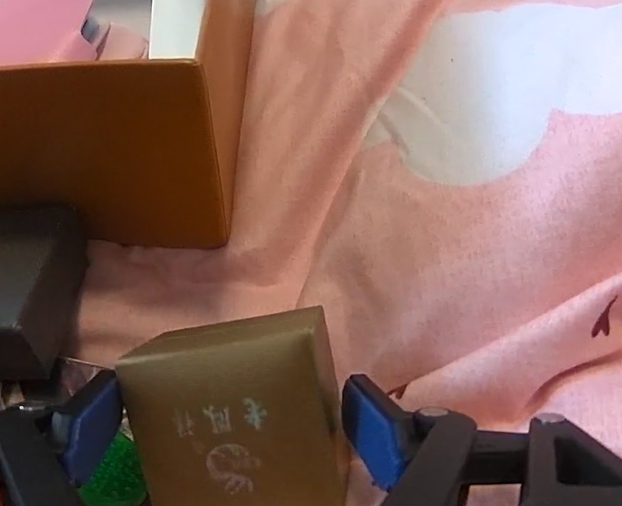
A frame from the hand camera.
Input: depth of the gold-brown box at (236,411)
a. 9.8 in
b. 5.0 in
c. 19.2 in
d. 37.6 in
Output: b. 5.0 in
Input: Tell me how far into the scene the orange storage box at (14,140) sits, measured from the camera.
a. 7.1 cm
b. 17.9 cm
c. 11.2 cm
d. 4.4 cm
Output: b. 17.9 cm
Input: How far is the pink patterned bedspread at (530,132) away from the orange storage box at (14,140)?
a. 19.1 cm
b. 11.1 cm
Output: a. 19.1 cm
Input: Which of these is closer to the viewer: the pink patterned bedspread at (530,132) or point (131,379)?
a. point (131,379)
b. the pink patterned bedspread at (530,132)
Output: a. point (131,379)
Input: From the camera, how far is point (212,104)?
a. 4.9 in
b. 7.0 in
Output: b. 7.0 in
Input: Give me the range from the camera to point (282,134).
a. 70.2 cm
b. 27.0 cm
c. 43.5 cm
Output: b. 27.0 cm
